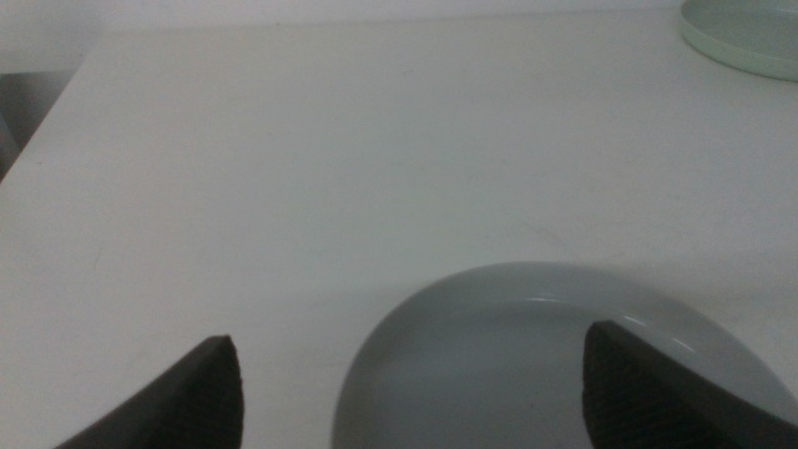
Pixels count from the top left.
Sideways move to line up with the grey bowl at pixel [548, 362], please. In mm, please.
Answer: right: 62 millimetres
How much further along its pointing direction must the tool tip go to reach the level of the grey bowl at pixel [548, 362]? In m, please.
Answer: 0.110 metres
